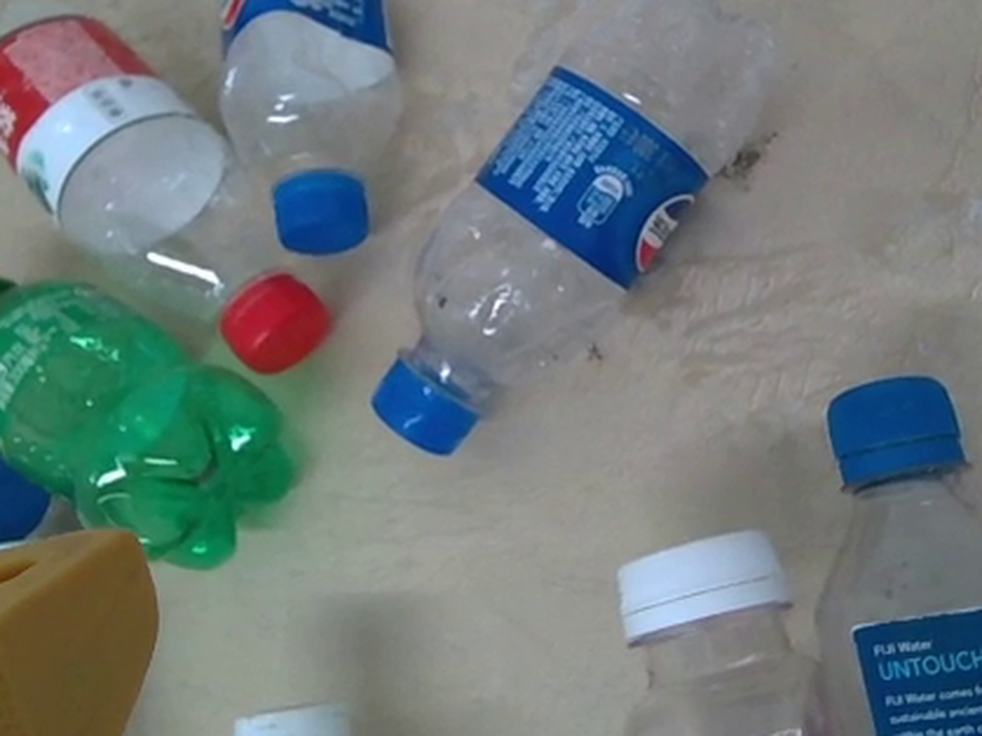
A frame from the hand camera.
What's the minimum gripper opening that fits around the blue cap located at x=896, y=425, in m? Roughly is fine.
roughly 0.03 meters

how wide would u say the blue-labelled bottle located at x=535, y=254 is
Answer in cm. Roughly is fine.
Maybe 5 centimeters.

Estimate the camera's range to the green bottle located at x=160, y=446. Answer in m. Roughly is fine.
Maybe 0.27 meters.

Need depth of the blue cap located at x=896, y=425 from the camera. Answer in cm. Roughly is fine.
22 centimeters or so.

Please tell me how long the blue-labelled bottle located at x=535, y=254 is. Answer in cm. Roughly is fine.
15 centimeters end to end.

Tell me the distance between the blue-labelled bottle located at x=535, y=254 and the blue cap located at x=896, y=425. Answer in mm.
They're about 102 millimeters apart.

